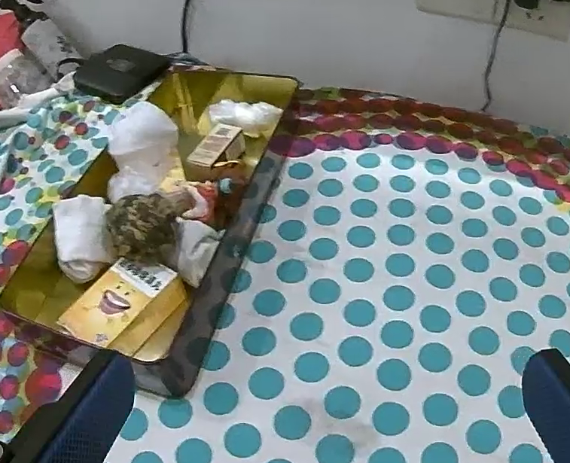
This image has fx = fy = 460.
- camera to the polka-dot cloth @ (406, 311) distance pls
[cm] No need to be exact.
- The camera is 34 cm from the polka-dot cloth @ (406, 311).
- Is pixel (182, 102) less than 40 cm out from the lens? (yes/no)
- no
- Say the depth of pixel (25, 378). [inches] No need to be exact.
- Somewhere near 13 in.
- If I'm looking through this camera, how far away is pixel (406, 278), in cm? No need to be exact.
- Somewhere near 36 cm.
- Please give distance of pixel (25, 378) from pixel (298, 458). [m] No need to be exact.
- Estimated: 0.22 m.
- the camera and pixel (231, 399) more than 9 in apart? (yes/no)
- yes
